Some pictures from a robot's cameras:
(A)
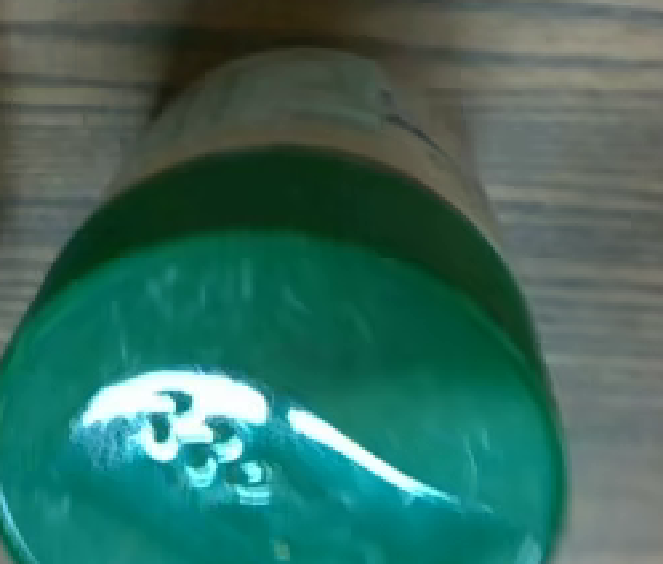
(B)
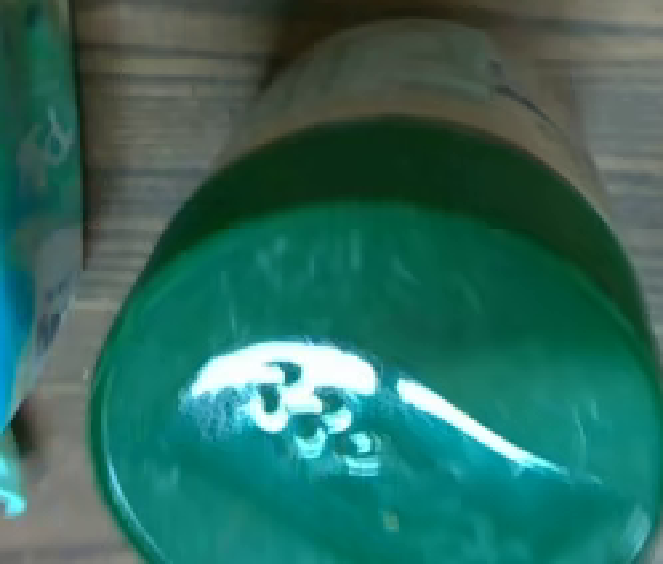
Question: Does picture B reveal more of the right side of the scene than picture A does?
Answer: no

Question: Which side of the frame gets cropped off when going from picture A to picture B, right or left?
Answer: right

